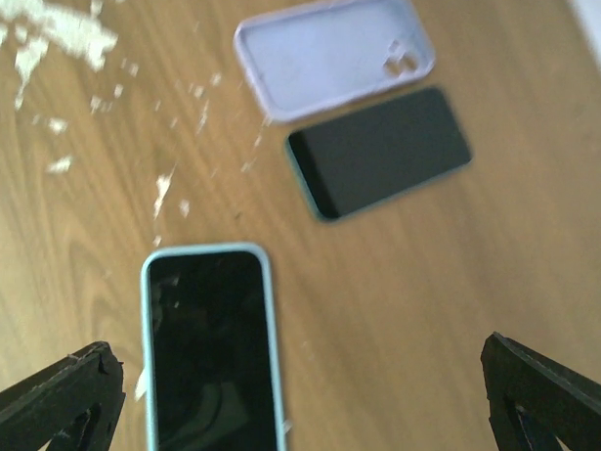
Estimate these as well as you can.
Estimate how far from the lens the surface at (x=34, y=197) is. 0.220 metres.
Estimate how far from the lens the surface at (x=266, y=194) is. 0.262 metres.
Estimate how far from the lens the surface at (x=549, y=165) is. 0.344 metres.
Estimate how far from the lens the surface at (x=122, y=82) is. 0.245 metres.
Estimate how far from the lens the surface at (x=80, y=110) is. 0.235 metres.
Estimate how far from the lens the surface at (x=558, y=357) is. 0.312 metres.
